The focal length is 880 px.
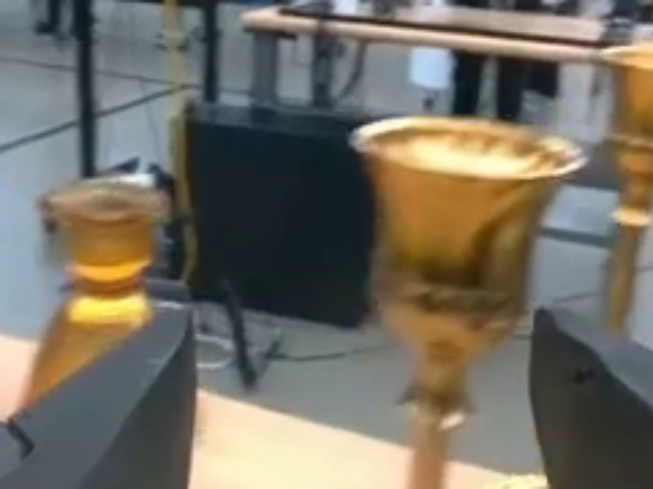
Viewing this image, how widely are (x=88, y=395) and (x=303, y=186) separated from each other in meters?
2.37

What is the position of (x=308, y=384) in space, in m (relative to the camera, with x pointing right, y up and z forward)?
(-0.049, -0.356, 2.282)

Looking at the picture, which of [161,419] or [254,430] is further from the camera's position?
[254,430]

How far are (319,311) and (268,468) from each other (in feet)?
7.50

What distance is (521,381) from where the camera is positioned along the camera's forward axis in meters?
2.37

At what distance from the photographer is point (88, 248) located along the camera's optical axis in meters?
0.30

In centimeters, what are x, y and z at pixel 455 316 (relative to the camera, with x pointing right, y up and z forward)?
(2.0, -1.1, 13.8)

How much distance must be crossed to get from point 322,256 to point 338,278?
3.27 inches

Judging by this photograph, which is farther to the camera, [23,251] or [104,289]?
[23,251]

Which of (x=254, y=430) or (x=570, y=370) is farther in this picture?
(x=254, y=430)

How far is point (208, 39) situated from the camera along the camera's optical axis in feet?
9.15

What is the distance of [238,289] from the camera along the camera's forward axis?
2.59 metres

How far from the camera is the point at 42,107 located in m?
4.51

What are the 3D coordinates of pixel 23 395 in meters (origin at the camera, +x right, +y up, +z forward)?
(-0.112, -0.055, 0.323)

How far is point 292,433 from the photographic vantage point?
0.34m

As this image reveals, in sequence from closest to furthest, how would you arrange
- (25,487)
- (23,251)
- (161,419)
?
(25,487), (161,419), (23,251)

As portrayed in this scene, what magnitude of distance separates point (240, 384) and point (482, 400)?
0.61 m

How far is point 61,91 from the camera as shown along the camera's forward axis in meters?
4.83

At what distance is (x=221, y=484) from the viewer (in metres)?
0.31

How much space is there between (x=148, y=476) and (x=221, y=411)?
0.893 ft

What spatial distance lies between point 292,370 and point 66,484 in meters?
2.31

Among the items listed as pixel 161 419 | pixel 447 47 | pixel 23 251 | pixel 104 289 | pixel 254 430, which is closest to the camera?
pixel 161 419

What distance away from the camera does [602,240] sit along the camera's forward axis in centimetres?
265.2
